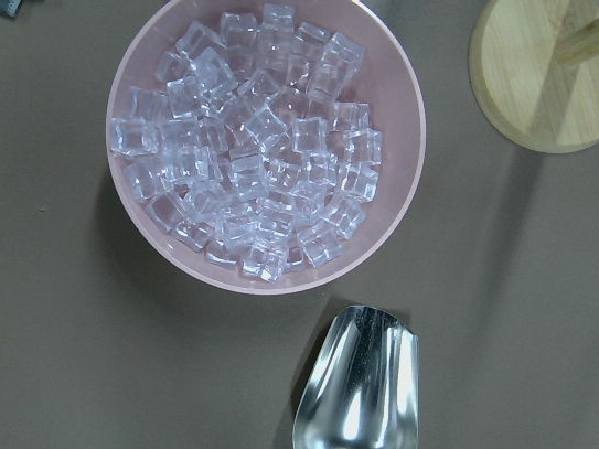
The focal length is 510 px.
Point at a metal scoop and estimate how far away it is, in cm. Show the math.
Position in the image: (354, 429)
Edge pixels: (296, 417), (417, 417)
Span in pixels = 417 - 296 = 121 px
Physical span: about 9.6 cm
Distance = focal length * physical span / span in pixels = 510 * 9.6 / 121 = 40.5 cm
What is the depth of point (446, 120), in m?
0.419
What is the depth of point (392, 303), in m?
0.426
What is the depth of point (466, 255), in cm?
42.6
